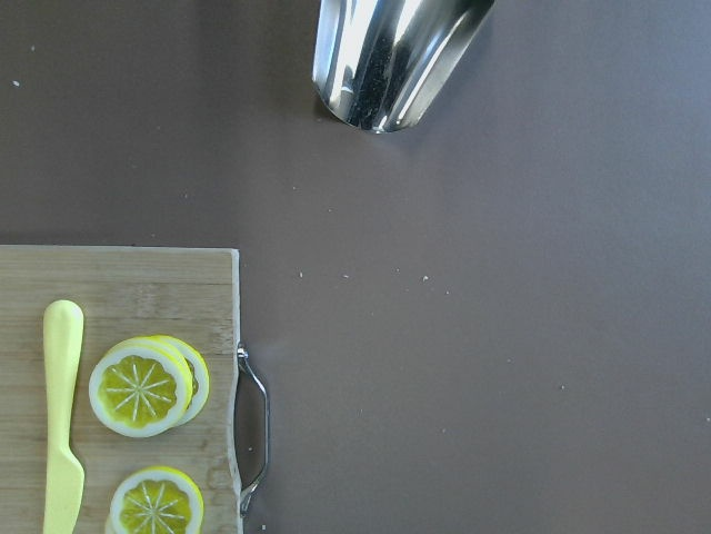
distance camera the point at (x=253, y=267)

33.0 centimeters

For this image, is the metal scoop seen at (x=388, y=55) less than 52 centimeters away from the camera?

yes

How far from the camera would you say the point at (x=558, y=261) is?

34.0 centimeters

Checking: how far is the point at (x=31, y=465) from my camera right now?

32.3 centimeters

